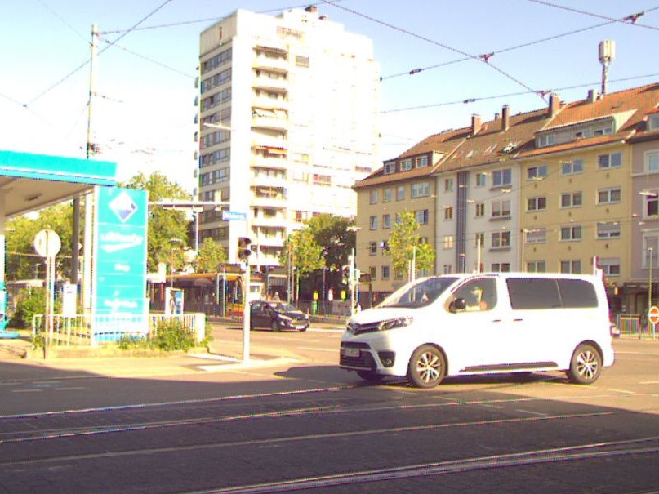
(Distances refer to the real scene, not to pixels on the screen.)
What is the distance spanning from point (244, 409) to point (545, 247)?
6641cm

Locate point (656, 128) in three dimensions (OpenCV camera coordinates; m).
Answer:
(24.50, -8.52, 65.24)

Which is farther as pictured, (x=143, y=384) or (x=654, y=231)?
(x=654, y=231)

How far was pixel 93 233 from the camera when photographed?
62.7 ft

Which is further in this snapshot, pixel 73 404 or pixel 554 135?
pixel 554 135

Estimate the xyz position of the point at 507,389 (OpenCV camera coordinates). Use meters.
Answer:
(2.61, 2.07, 12.30)

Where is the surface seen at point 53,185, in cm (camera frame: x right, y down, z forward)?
(-908, -195, 2565)

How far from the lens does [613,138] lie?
224 feet

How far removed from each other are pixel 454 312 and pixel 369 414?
4.57m

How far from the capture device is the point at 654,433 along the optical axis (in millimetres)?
8778

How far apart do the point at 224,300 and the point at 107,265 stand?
36693 mm

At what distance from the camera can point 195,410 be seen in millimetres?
9276

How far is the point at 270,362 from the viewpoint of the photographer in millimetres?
17233

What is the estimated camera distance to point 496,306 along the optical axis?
45.7 feet

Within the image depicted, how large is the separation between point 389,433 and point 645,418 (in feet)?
11.6

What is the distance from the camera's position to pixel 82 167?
2320 centimetres

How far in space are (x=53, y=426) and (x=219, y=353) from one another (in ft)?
36.0

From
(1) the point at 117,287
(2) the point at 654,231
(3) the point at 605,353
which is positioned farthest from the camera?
(2) the point at 654,231

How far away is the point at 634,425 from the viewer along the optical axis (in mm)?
9288

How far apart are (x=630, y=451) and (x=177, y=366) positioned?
10297mm

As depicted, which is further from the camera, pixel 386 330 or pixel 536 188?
pixel 536 188

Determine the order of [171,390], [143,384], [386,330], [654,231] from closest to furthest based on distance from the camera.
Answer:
1. [171,390]
2. [143,384]
3. [386,330]
4. [654,231]

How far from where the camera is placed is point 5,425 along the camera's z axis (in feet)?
25.5
